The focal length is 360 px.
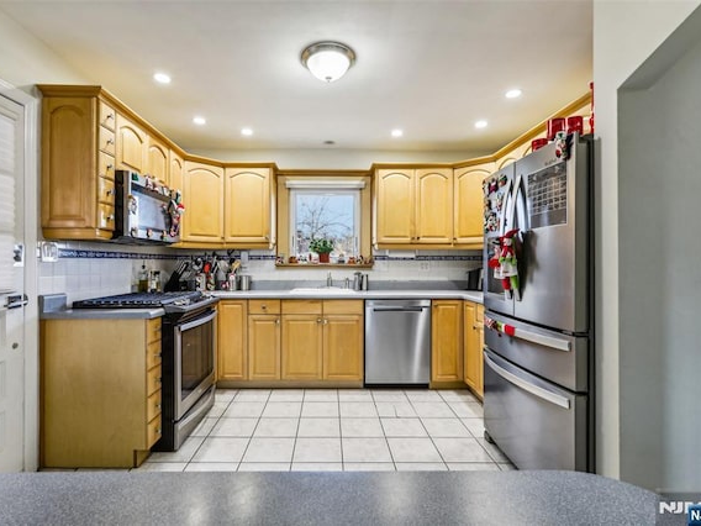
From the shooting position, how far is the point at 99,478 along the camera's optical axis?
58 centimetres

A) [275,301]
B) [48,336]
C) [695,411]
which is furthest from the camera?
[275,301]

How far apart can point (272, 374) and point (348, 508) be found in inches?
123

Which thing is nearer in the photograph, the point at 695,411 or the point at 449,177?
the point at 695,411

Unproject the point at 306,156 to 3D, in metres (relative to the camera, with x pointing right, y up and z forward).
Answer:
(-0.51, 1.22, 4.15)

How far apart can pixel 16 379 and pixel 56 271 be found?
66 cm

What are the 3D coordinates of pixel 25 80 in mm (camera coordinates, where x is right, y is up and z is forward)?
(-1888, 1056, 2048)

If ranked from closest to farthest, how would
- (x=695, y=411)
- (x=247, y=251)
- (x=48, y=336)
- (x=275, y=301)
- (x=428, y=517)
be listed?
(x=428, y=517) < (x=695, y=411) < (x=48, y=336) < (x=275, y=301) < (x=247, y=251)

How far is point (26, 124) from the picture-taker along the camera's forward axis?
2.04m

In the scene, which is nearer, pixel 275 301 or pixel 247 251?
pixel 275 301

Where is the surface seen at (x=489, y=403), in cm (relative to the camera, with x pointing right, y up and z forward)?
(92, -93, 246)

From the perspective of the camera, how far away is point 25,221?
2031 millimetres

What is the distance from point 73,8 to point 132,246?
178cm

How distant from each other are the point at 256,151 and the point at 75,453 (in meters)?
3.20

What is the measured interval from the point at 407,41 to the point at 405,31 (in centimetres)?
9

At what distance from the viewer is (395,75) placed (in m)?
2.61

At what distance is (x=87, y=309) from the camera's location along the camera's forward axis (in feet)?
7.36

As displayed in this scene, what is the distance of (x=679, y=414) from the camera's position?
1558mm

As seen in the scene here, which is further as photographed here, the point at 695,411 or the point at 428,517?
the point at 695,411

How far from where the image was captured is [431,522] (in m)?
0.48

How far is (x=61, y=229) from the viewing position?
7.02 ft

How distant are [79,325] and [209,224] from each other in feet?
5.75

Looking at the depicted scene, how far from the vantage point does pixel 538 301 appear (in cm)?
191
